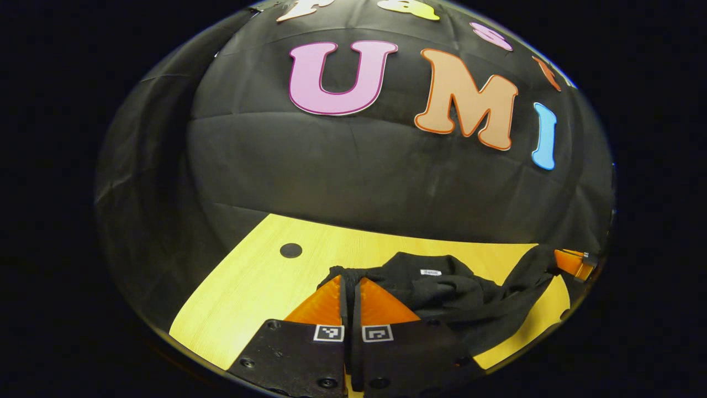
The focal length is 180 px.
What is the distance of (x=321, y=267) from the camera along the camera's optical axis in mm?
330

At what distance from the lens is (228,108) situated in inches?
14.70

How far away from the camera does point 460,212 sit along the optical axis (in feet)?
1.467

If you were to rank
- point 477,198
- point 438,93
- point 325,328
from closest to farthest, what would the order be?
1. point 325,328
2. point 438,93
3. point 477,198

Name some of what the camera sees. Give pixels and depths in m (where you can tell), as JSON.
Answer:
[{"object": "wooden table", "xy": [259, 287], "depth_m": 0.248}, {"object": "black garment", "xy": [458, 293]}]

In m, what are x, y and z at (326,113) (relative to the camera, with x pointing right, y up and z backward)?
(-0.070, 0.256, -0.395)

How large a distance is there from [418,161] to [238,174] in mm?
529

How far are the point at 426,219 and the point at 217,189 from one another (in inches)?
27.37

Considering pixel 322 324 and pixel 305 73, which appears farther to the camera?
pixel 305 73

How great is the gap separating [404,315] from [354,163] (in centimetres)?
41.4

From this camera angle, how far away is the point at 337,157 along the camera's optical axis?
44.3 cm

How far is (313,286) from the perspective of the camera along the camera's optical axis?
0.280 meters

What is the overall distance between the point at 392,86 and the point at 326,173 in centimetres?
32.2

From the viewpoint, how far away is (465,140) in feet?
1.204

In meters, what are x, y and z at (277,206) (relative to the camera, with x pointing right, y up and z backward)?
(-0.238, -0.020, -0.510)

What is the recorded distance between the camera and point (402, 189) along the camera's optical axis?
0.463 meters

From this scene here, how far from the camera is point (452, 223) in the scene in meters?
0.469

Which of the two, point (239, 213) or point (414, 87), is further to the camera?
point (239, 213)
